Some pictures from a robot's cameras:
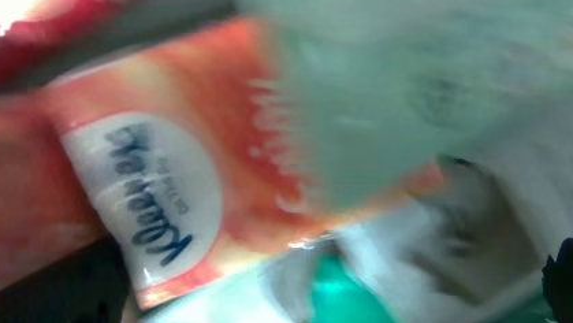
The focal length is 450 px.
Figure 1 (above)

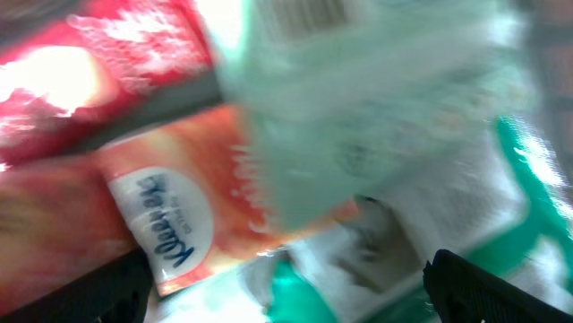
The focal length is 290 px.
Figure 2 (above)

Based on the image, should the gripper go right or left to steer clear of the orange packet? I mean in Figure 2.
Right.

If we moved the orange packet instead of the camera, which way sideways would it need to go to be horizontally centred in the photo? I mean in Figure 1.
Right.

